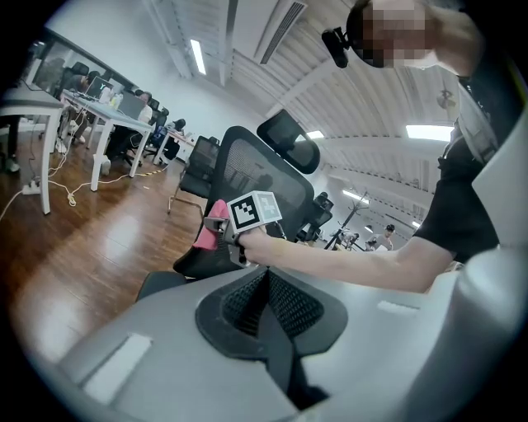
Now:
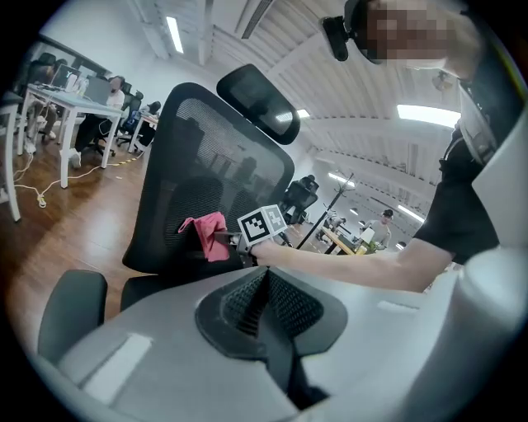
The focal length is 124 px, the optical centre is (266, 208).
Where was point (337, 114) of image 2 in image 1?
[350, 133]
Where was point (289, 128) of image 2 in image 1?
[312, 160]
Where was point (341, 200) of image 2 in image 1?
[355, 218]
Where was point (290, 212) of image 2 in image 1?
[306, 229]
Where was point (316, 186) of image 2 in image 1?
[331, 204]
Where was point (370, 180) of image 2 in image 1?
[384, 197]
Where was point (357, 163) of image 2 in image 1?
[371, 180]
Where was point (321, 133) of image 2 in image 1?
[335, 152]
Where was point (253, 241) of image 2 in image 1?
moved
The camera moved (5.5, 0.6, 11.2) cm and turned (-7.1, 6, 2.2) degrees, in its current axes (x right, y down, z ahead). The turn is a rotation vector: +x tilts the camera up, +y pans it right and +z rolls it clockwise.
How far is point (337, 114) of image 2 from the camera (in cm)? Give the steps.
In image 1: (350, 133)
Lens distortion: too large to triangulate
Depth by eye ~ 205.2 cm
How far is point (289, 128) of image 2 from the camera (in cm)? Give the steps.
In image 1: (312, 160)
Lens distortion: too large to triangulate
Depth by eye ~ 42.5 cm
